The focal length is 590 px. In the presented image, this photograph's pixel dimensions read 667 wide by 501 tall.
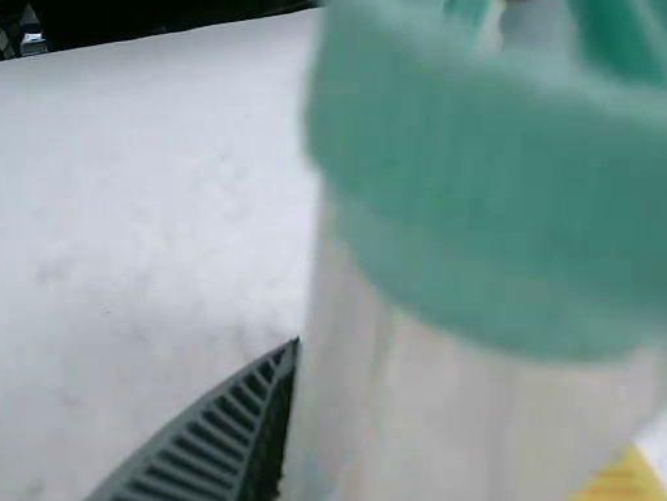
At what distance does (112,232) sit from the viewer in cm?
31.9

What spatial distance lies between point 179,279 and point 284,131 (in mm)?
127

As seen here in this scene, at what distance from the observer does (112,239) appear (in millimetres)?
316

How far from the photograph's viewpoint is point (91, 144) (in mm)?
369

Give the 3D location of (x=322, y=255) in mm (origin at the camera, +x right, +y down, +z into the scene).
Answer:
(-6, 2, 304)

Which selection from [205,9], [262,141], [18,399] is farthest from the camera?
[205,9]

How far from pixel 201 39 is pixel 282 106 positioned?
0.357 feet

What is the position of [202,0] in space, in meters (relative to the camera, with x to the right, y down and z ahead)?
(-0.127, -0.242, 0.570)

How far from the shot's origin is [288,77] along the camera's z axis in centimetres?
41.1

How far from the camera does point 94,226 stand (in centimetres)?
32.3

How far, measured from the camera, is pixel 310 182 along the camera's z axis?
1.115 ft

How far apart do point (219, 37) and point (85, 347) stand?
0.273 meters

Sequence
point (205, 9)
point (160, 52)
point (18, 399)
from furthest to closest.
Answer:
1. point (205, 9)
2. point (160, 52)
3. point (18, 399)

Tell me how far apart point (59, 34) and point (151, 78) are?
10.63 inches

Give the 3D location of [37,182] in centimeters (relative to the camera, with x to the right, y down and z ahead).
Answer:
(-17.3, -4.0, 34.6)

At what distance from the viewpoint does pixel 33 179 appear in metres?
0.348

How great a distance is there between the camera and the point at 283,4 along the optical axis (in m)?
0.592

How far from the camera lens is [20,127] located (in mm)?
381

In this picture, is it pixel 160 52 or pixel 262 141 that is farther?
pixel 160 52

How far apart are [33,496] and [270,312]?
12.0cm

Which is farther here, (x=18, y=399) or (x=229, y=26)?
(x=229, y=26)

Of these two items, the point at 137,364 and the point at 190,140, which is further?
the point at 190,140

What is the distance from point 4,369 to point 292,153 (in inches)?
7.48
